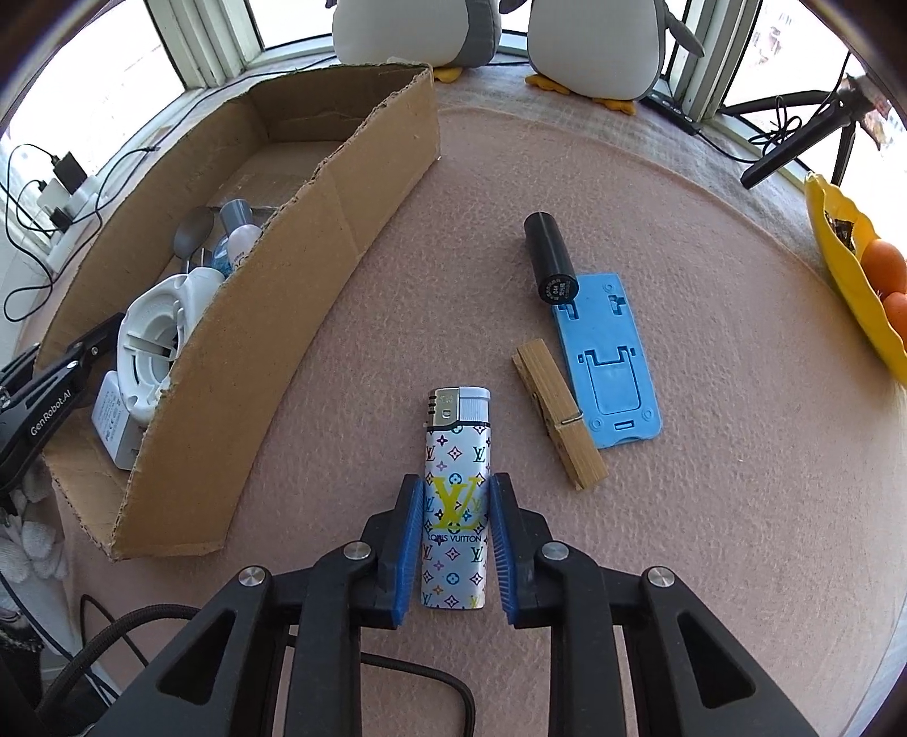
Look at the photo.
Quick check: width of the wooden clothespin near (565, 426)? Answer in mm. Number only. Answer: 13
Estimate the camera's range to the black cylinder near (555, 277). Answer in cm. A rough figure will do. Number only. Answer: 12
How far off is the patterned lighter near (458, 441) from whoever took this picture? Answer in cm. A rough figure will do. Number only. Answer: 12
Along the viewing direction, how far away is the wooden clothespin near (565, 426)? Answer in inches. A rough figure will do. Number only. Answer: 5
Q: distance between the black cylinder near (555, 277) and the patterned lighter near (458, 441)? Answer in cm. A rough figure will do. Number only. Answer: 7
